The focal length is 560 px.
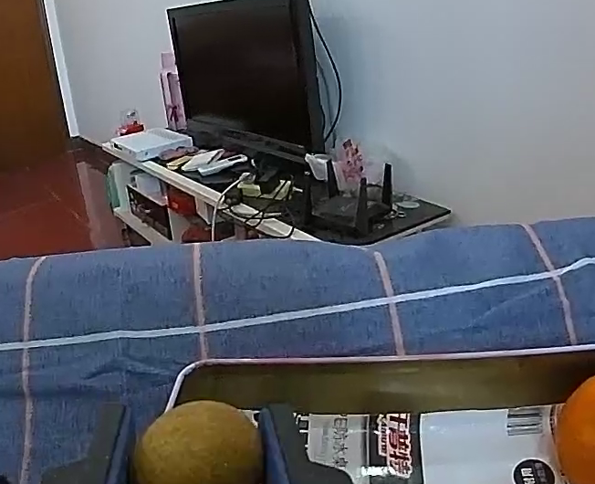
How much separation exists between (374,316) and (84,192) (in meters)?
3.261

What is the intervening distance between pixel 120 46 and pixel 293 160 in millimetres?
1899

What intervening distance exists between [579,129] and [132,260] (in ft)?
3.397

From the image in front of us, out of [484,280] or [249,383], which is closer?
[249,383]

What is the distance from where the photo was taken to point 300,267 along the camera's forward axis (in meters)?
0.276

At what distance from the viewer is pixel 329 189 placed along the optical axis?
1.412 m

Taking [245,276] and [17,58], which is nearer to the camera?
[245,276]

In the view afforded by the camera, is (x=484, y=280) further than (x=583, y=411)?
Yes

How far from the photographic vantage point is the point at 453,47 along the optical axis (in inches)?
48.57

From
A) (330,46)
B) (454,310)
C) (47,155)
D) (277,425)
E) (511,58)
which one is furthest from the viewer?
(47,155)

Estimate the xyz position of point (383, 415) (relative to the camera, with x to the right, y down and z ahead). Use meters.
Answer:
(0.040, 0.075, 0.237)

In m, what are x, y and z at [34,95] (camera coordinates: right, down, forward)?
(-1.990, -1.171, 3.903)

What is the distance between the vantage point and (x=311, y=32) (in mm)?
1437

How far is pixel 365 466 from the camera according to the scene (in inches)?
8.78

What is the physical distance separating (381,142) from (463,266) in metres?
1.294

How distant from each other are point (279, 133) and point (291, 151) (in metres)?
0.100

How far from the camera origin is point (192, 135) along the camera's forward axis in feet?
6.827

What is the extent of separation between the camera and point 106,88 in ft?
10.832

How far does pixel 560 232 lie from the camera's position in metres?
0.288

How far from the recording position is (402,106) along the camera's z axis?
1420 mm

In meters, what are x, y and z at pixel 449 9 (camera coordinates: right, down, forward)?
(0.372, -0.536, 1.202)

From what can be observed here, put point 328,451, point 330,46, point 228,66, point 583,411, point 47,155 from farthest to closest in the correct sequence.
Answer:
point 47,155
point 228,66
point 330,46
point 328,451
point 583,411

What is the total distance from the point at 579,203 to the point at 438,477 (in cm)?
103.9
